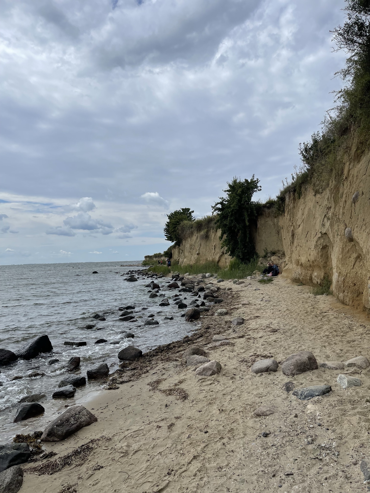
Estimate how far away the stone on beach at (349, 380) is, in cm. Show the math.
Edge pixels: (336, 380), (361, 384)
True size ≈ 32.2 cm
Size in pixels = sqrt((361 - 336)^2 + (384 - 380)^2) = 25 px
Focal length ≈ 280 px
Distance from the camera = focal length * true size / size in pixels = 280 * 32.2 / 25 = 360.6 cm
